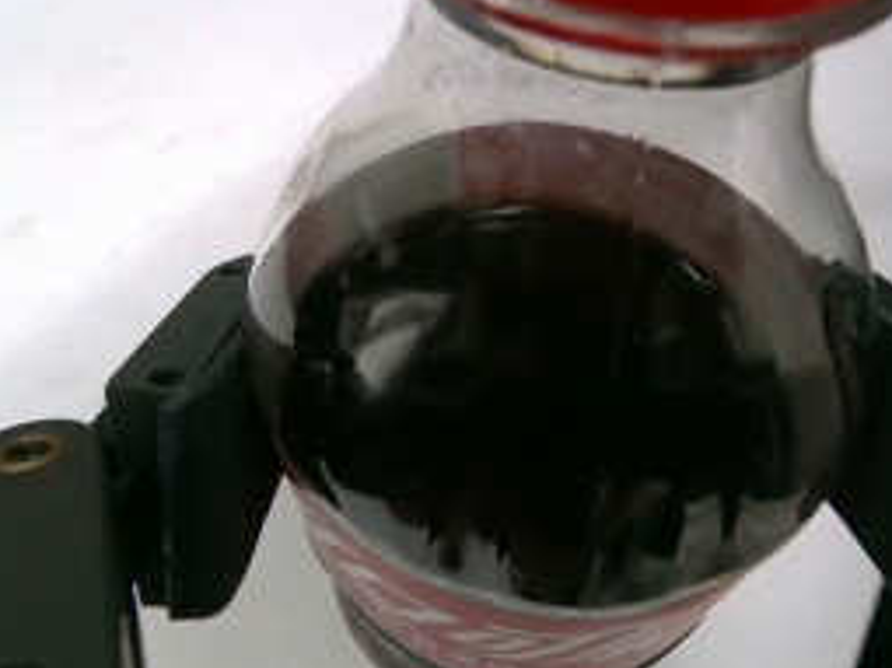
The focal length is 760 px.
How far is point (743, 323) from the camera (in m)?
0.069
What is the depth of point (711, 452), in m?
0.070
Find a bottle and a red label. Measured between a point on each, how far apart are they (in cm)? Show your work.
Bottle: pixel (557, 285), depth ≈ 6.6 cm
Red label: pixel (508, 648), depth ≈ 8.4 cm
Gap in the image plane ≈ 4.0 cm
Depth gap = 8.4 - 6.6 = 1.8 cm
Straight-line distance = sqrt(gap in the image plane^2 + depth gap^2) = sqrt(4.0^2 + 1.8^2) = 4.4 cm
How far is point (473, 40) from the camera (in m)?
0.060
